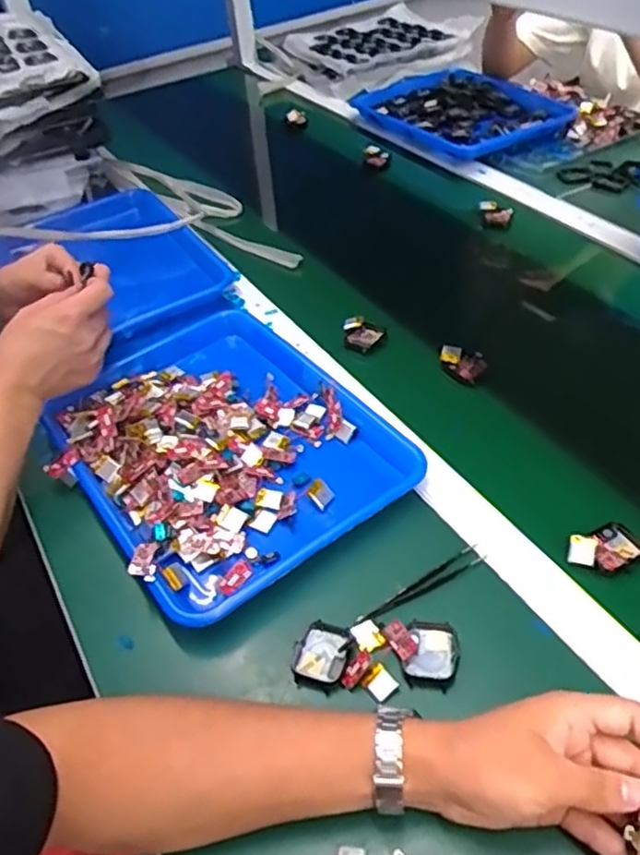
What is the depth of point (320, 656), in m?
0.480
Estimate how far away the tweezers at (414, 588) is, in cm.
51.9
